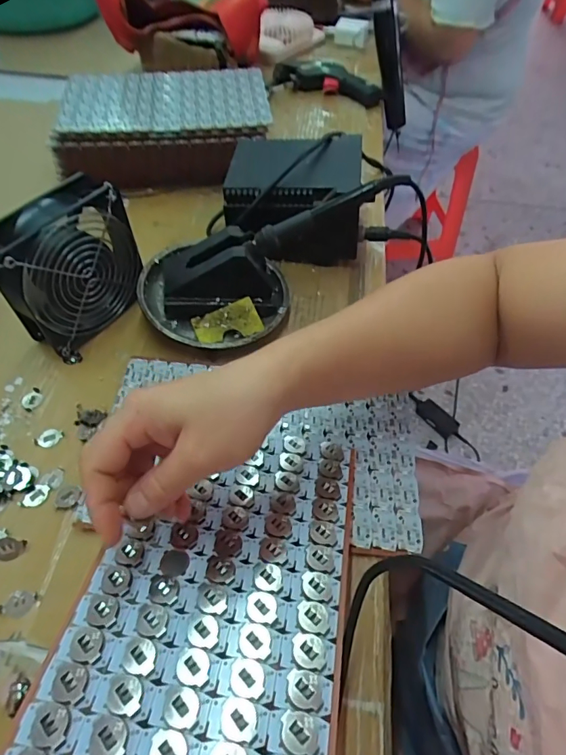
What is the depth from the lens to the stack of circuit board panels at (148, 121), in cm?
57.9
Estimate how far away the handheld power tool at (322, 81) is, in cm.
72.9
